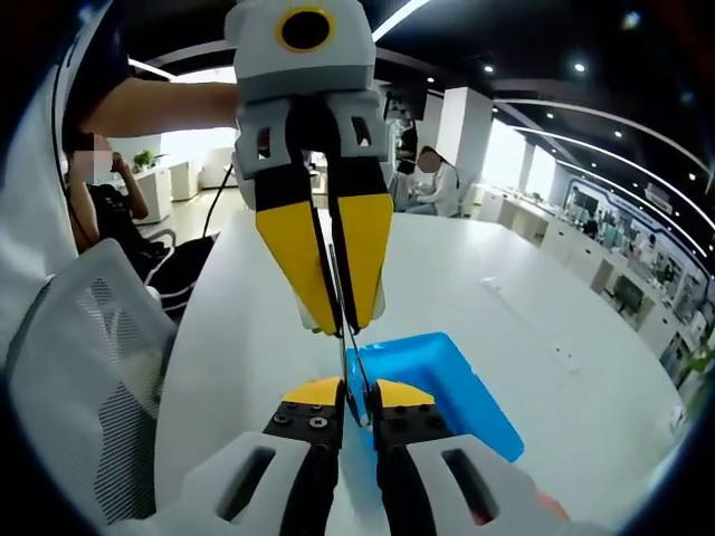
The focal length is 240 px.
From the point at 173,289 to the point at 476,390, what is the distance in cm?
83.8

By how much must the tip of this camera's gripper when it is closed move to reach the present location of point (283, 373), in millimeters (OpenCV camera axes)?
(-88, 48, 109)

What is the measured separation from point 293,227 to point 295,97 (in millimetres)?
86

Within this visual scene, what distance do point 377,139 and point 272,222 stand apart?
2.44 inches

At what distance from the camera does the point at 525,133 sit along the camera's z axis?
3.622 meters

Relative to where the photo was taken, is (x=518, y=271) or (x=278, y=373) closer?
(x=278, y=373)

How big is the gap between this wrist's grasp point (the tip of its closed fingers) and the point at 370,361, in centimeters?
10.6

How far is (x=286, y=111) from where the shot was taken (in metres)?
0.099

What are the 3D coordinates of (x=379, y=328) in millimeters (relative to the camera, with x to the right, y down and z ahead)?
(27, 76, 320)

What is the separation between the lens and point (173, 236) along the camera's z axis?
808 mm

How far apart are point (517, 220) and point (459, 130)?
189.2 centimetres

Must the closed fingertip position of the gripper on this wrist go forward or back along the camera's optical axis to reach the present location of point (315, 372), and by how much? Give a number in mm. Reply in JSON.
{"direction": "forward", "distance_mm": 119}

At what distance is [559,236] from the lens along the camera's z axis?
1.805 metres

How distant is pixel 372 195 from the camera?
0.275 feet

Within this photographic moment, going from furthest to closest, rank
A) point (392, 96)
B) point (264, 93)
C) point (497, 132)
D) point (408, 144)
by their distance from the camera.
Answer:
point (497, 132)
point (408, 144)
point (392, 96)
point (264, 93)

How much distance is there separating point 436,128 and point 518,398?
4.672m

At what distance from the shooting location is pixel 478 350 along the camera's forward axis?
0.300 m

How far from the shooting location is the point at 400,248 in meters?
0.565

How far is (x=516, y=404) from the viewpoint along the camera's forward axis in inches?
8.53

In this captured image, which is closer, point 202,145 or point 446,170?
point 446,170

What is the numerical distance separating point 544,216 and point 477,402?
10.082 feet

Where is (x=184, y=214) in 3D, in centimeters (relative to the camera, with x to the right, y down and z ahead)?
(-236.2, -79.1, 249.0)

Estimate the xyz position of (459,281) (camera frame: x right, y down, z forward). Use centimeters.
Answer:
(20.8, 1.8, 46.2)

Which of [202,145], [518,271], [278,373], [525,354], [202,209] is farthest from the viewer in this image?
[202,145]

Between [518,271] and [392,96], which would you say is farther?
[392,96]

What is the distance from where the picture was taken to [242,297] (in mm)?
330

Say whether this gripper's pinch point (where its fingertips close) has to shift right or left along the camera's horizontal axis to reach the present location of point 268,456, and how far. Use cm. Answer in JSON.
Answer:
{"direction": "left", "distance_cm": 2.9}
